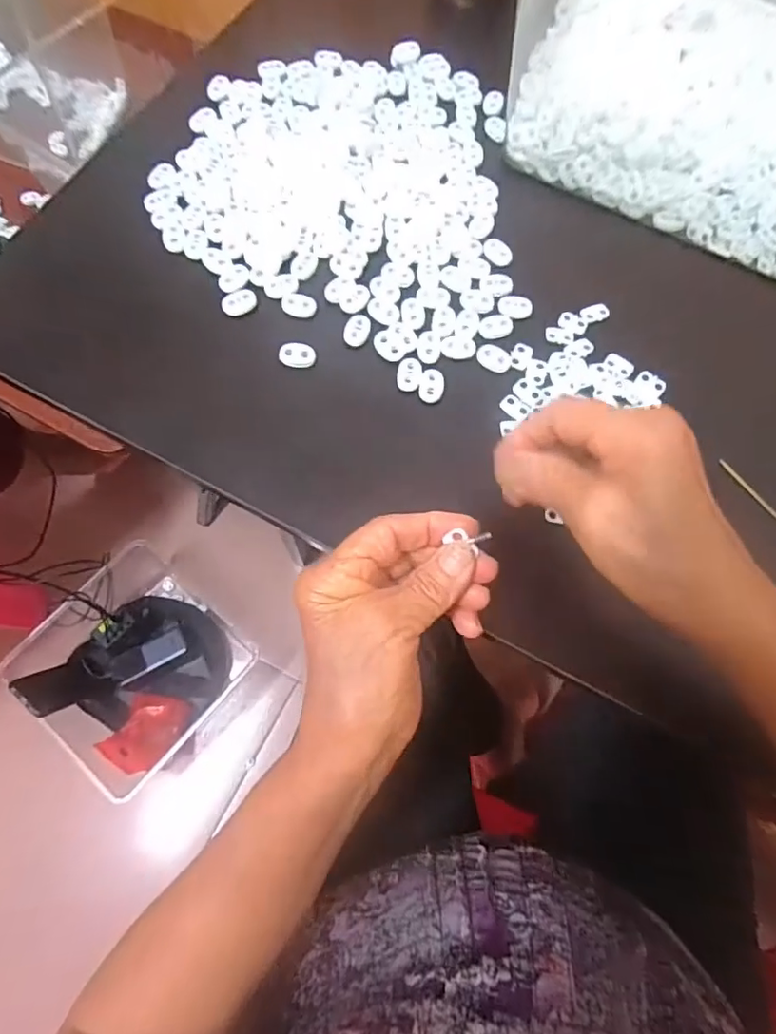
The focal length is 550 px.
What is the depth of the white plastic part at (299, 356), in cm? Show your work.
Edge pixels: (278, 356), (316, 356)
Actual size ≈ 2.5 cm
Size in pixels = 316 − 278 = 38 px
Distance from the camera = focal length × actual size / size in pixels = 550 × 2.5 / 38 = 36.2 cm
